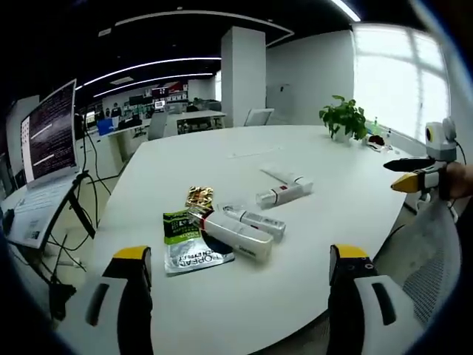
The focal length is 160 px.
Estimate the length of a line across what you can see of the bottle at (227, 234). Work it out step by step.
True span ≈ 4.3 cm
Edges: (224, 243), (234, 220)
Apparent span = √((234 − 224)² + (243 − 220)²) = 25 px
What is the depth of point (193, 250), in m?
0.24
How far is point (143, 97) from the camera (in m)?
4.29
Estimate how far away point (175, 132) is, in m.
2.21
